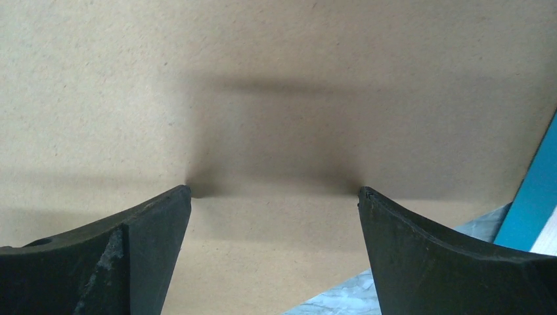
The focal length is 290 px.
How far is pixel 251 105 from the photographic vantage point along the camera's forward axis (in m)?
0.13

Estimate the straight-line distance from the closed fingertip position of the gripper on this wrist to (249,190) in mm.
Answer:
14

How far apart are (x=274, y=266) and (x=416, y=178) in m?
0.10

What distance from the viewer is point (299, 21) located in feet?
0.37

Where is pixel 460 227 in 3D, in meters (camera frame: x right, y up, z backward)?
(0.104, -0.042, -0.166)

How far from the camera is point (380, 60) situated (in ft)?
0.39

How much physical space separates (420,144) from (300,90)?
65mm

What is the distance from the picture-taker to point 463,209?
0.522 ft

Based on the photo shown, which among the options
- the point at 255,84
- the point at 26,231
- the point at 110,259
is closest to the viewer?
the point at 110,259

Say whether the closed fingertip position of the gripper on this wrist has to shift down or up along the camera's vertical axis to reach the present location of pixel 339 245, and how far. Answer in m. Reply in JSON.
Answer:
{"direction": "down", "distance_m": 0.036}

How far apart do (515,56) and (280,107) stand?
101mm

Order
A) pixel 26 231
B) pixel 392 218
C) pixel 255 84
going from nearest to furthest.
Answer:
pixel 392 218, pixel 255 84, pixel 26 231

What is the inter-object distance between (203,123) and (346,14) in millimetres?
78

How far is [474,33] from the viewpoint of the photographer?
113 millimetres

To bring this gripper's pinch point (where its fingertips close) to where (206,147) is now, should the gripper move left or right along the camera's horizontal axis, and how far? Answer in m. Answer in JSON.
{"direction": "left", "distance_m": 0.033}

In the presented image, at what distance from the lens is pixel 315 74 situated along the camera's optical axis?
0.402 feet

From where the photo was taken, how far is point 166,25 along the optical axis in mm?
114

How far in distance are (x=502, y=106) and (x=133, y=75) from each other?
0.17m

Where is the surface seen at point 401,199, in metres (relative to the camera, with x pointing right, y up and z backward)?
(0.065, -0.024, -0.156)

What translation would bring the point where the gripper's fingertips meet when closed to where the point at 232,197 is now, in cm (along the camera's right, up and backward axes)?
(-2.2, -0.4, -0.8)

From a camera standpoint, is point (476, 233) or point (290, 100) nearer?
point (290, 100)

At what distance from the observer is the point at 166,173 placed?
150 millimetres

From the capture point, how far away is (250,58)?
120 mm

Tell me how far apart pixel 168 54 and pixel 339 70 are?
73 mm

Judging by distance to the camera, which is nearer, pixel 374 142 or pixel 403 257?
pixel 403 257

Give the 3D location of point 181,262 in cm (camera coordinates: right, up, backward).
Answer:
(-6.6, -6.9, -18.4)

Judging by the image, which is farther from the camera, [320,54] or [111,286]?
[320,54]
